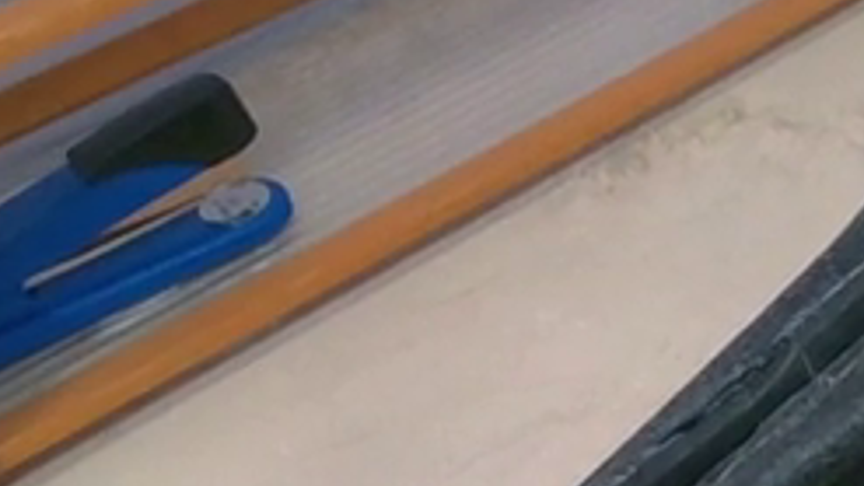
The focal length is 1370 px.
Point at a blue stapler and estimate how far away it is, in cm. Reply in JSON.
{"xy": [78, 246], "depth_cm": 49.4}
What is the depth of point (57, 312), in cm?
49.8
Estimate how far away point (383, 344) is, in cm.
50.1
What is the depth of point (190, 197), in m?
0.515
